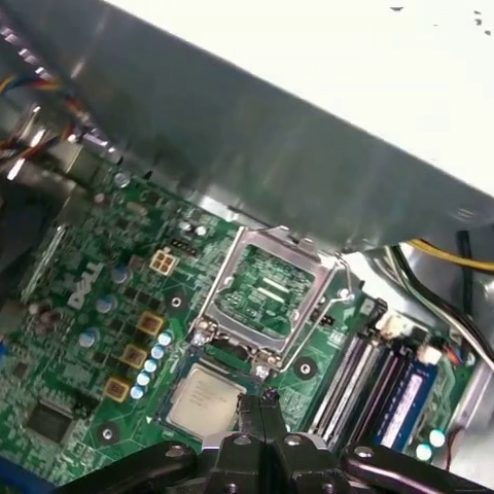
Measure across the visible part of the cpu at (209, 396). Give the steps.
Real size ~ 3.4 cm
Endpoints: (191, 433), (222, 371)
Size in pixels = sqrt((222 - 191)**2 + (433 - 371)**2) = 69 px
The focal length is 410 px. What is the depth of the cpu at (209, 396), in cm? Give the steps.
Distance from the camera = focal length * real size / size in pixels = 410 * 3.4 / 69 = 20.2 cm
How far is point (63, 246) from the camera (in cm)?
21.4
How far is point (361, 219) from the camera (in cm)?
12.8
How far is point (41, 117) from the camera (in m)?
0.18
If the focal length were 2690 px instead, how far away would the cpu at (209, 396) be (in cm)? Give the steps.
Distance from the camera = focal length * real size / size in pixels = 2690 * 3.4 / 69 = 132.6 cm
